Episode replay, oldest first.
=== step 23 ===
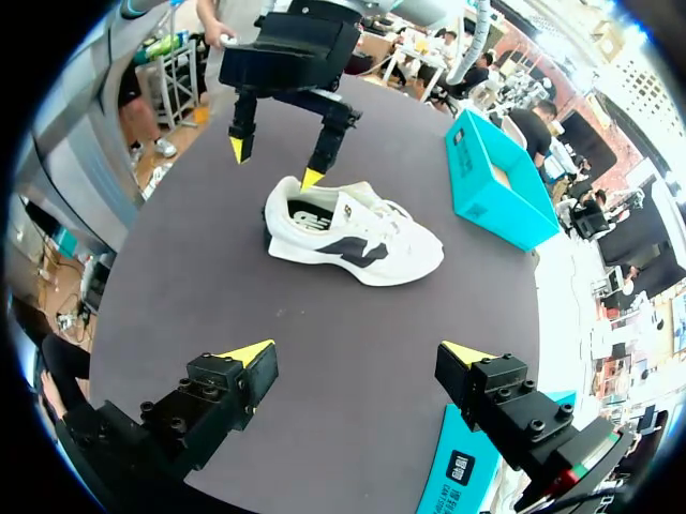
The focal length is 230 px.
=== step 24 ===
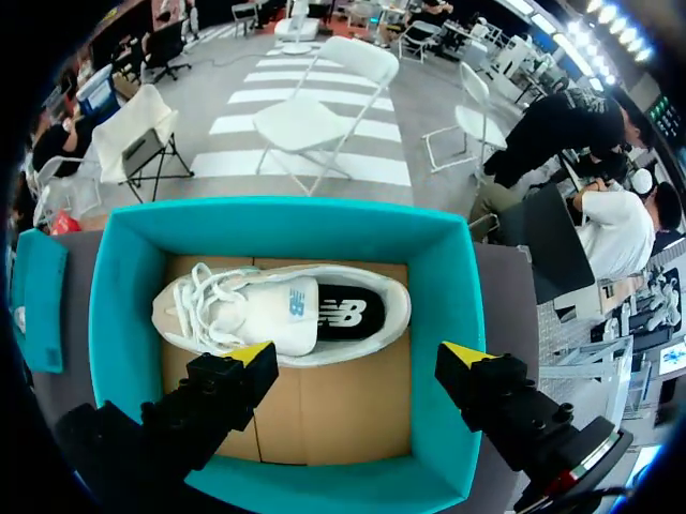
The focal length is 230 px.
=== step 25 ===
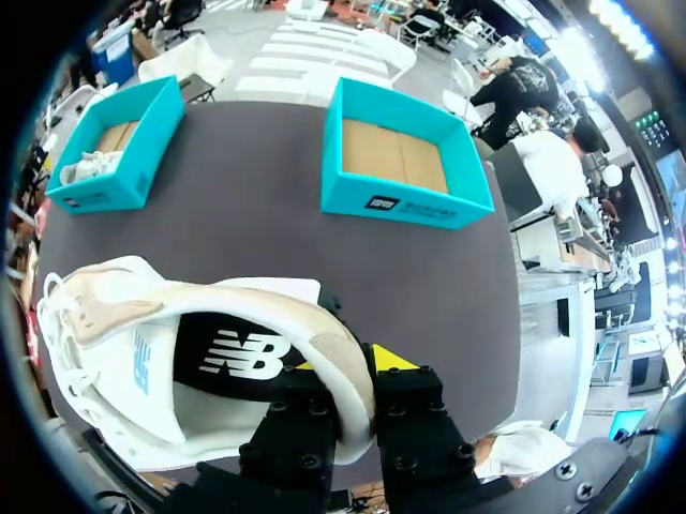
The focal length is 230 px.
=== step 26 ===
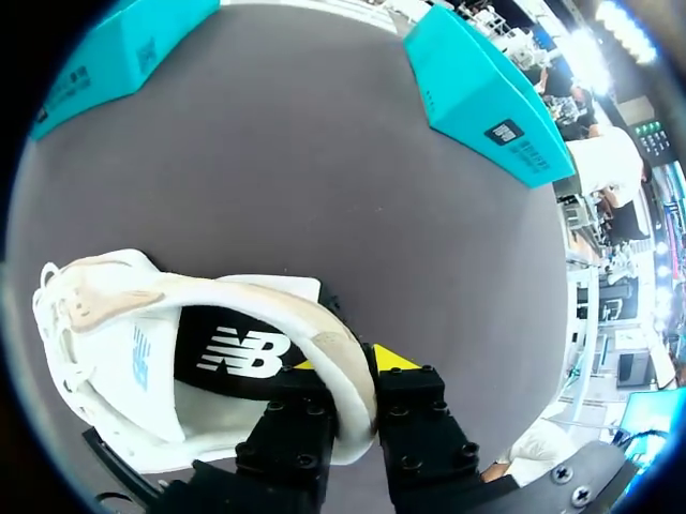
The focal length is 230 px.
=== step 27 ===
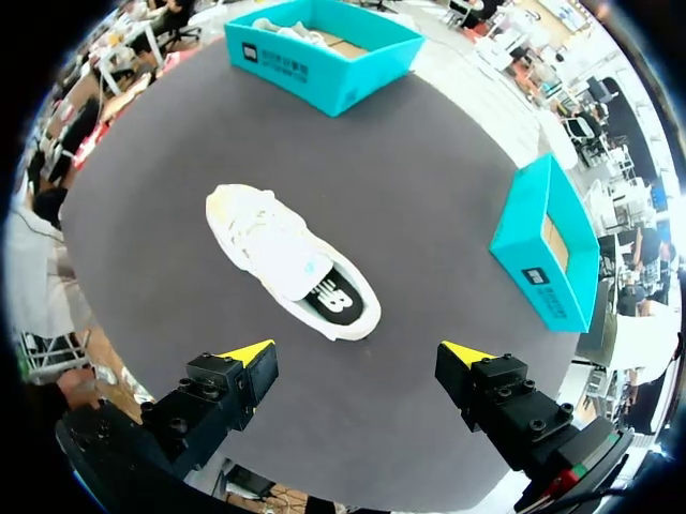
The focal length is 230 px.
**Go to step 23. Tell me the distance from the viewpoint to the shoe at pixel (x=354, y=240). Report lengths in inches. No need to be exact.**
11 inches, roughly.

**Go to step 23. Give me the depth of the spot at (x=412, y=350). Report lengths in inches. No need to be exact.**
13 inches or so.

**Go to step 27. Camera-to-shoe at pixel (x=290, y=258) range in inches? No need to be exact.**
The shoe at pixel (x=290, y=258) sits about 9 inches away.

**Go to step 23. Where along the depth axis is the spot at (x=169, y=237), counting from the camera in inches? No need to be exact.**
Estimated at 11 inches.

